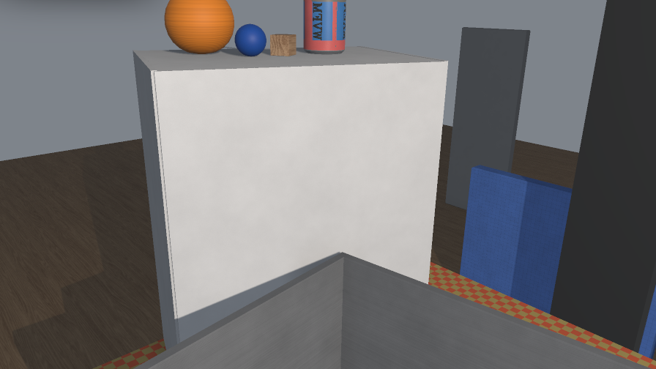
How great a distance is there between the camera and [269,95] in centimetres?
50.8

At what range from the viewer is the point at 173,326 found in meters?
0.581

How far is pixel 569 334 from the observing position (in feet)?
2.679

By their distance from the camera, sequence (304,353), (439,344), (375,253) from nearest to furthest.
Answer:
1. (439,344)
2. (304,353)
3. (375,253)

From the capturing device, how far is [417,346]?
0.543 m

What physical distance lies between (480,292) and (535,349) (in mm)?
486

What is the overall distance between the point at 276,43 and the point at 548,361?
0.439m

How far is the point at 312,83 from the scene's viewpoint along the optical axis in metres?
0.523

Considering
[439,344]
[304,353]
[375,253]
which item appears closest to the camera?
[439,344]

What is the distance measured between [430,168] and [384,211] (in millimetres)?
77

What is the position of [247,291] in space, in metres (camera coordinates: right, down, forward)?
(-0.089, 0.117, 0.567)

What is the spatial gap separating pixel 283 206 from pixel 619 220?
1.320m

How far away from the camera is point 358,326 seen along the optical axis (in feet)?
1.944

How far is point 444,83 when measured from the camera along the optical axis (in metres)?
0.587

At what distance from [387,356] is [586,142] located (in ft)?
4.043

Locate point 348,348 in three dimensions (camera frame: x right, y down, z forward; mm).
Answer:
(24, 195, 612)

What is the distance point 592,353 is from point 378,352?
0.755 ft

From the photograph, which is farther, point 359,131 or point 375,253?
point 375,253

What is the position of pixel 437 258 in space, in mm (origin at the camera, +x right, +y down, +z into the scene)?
(573, 389, 2697)

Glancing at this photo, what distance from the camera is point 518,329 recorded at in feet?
1.519

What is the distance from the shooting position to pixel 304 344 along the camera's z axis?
557 millimetres
